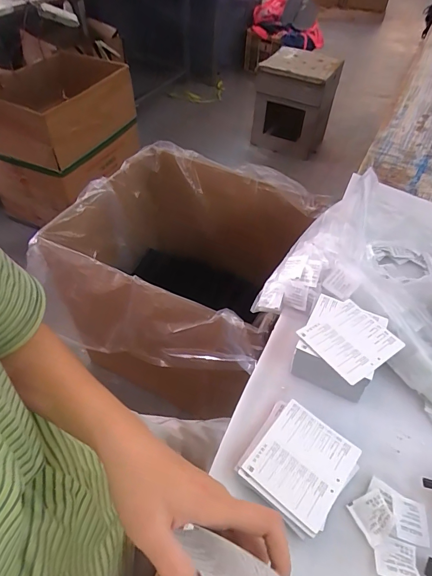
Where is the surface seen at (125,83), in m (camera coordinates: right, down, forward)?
(-0.402, -0.905, 1.617)

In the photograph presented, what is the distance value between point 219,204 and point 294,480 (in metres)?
0.968

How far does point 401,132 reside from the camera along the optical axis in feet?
3.199

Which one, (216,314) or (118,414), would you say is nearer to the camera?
(118,414)

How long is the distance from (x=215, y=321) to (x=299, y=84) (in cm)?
193.3

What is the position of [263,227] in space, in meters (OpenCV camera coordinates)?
(0.153, -0.195, 1.184)

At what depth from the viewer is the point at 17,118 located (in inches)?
53.32

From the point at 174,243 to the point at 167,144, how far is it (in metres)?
0.362

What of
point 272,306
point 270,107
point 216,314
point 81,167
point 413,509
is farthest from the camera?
point 270,107

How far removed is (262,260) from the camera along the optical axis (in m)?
1.265

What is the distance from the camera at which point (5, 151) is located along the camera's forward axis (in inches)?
56.92

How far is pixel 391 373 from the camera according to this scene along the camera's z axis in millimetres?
468

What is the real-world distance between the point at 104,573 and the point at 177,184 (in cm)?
107.8

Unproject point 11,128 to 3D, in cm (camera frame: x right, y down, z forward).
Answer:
(-77.6, -60.5, 138.6)

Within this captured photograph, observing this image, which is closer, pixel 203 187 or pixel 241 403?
pixel 241 403

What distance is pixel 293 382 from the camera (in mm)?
473

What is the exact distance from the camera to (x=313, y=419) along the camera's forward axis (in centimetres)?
41.7

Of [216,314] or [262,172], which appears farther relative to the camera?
[262,172]

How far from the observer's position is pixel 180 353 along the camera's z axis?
0.818 metres

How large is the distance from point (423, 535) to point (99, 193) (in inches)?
39.01

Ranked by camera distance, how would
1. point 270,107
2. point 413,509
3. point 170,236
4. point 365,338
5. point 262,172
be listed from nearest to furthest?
point 413,509, point 365,338, point 262,172, point 170,236, point 270,107

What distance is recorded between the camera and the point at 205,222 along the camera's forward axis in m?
1.291

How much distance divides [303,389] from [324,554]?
6.76 inches
